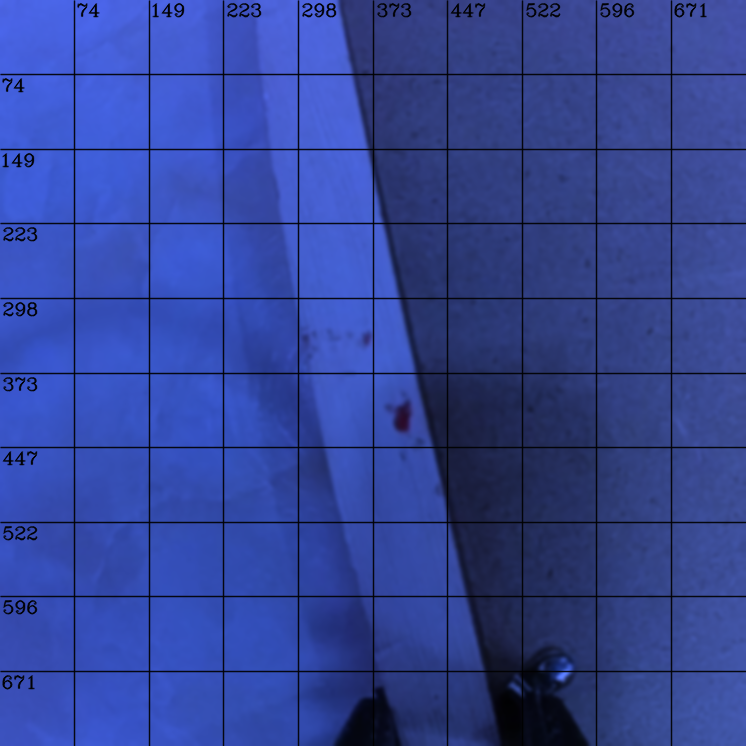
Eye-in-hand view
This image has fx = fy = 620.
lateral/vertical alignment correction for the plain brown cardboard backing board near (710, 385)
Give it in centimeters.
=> 4.5 to the right, then 4.7 up
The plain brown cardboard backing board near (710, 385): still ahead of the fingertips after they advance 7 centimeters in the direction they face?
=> No.
